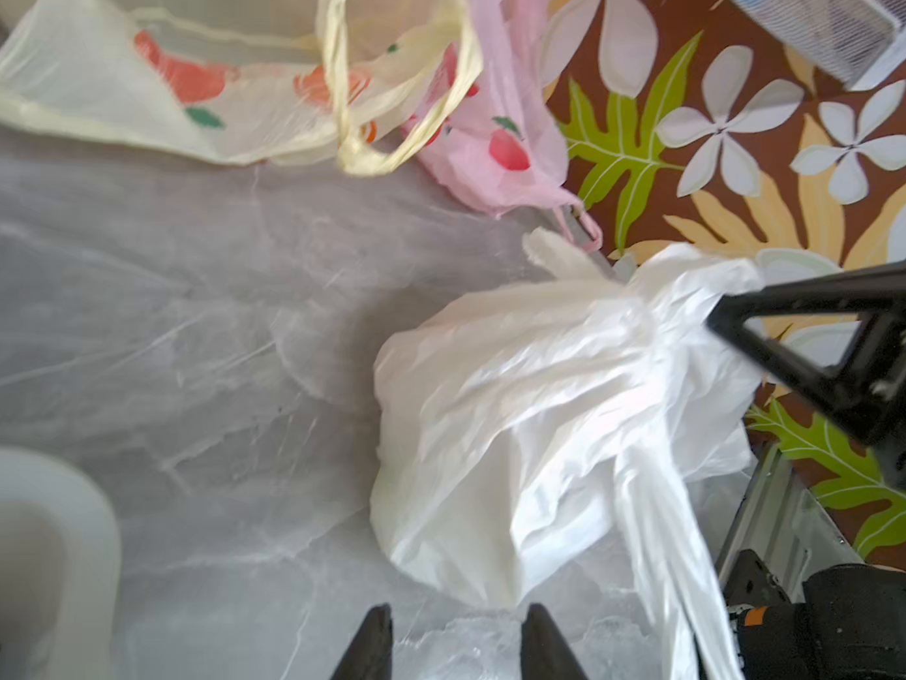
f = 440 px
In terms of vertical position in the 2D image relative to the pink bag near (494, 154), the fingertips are further down.
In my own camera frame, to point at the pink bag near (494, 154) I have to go up.
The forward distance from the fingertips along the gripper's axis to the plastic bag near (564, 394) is 4 in.
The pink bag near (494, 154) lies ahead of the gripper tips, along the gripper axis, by 17 in.
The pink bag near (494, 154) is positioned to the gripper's right.
